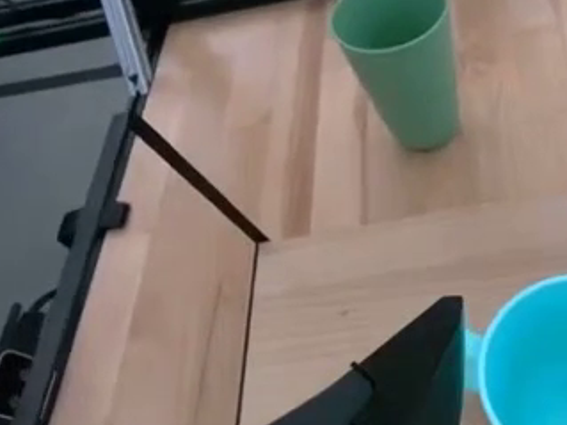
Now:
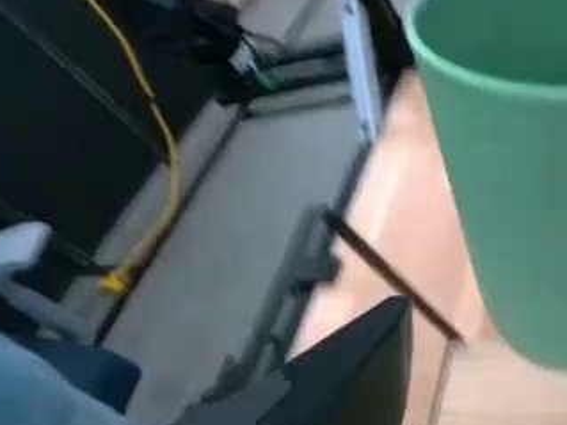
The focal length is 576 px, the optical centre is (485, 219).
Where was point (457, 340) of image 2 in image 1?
[265, 241]
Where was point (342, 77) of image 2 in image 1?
[96, 34]
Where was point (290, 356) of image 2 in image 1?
[85, 302]
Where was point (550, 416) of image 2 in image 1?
[350, 282]
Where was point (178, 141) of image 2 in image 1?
out of view
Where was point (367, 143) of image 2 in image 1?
[138, 95]
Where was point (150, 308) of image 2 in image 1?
out of view
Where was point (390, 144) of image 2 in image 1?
[164, 96]
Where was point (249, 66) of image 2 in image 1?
out of view
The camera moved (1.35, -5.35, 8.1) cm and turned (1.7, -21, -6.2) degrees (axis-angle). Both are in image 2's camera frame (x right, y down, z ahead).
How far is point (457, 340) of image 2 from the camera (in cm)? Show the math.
Match in image 1: (265, 241)
Lens distortion: small
Corrected for the turn = (265, 241) rotated by (-1.7, 21, 6.2) degrees = (484, 245)
Parallax in y = 245 - 340 = -95 px
Pixels from centre = 245 - 219 = 26 px
Depth = (focal length * move down - pixels from centre * move ahead) / parallax = (576 * (-5.35) - 26 * 8.1) / (-95) = (-3081.6 - 210.6) / (-95) = -3292.2 / (-95) = 34.7 cm
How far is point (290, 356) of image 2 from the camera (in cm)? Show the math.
Match in image 1: (85, 302)
Lens distortion: small
Corrected for the turn = (85, 302) rotated by (-1.7, 21, 6.2) degrees = (337, 279)
Parallax in y = 279 - 356 = -77 px
Pixels from centre = 279 - 219 = 60 px
Depth = (focal length * move down - pixels from centre * move ahead) / parallax = (576 * (-5.35) - 60 * 8.1) / (-77) = (-3081.6 - 486) / (-77) = -3567.6 / (-77) = 46.3 cm
